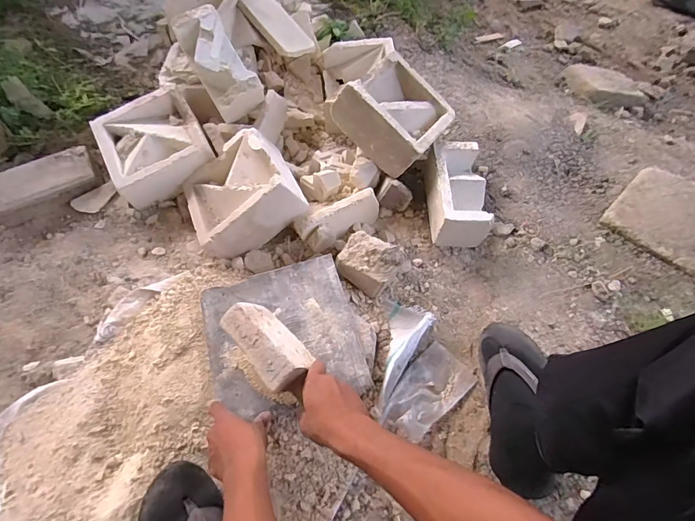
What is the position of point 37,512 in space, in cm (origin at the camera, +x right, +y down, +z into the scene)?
(-44.8, 36.4, 59.8)

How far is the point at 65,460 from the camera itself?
615 mm

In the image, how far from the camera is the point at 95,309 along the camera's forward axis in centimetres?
78.4

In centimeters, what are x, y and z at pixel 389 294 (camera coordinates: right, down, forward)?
(8.3, 6.6, 81.1)

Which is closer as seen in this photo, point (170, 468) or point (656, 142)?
point (170, 468)

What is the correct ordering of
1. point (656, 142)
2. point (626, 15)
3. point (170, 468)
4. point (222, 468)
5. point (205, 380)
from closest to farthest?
point (222, 468) < point (170, 468) < point (205, 380) < point (656, 142) < point (626, 15)

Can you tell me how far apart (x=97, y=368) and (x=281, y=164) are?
1.639ft

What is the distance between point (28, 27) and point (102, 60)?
246 millimetres

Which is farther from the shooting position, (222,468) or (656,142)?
(656,142)

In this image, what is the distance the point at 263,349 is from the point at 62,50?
114.5 cm

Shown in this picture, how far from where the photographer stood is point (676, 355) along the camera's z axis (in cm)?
29.5

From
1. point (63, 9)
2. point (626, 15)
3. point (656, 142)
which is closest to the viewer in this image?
point (656, 142)

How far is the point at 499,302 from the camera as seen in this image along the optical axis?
31.62 inches

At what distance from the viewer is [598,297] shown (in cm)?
80.1

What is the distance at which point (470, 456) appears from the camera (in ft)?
2.215

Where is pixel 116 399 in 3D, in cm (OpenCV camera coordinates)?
(-37.1, 22.4, 66.5)

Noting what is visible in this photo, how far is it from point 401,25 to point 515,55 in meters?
0.515

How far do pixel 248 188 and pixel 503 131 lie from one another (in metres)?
0.619

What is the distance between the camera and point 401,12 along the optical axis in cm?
120.5

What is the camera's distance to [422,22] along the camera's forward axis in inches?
48.04

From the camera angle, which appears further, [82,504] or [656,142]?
[656,142]

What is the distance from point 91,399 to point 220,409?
24.8 centimetres

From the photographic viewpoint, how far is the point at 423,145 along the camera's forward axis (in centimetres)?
83.1
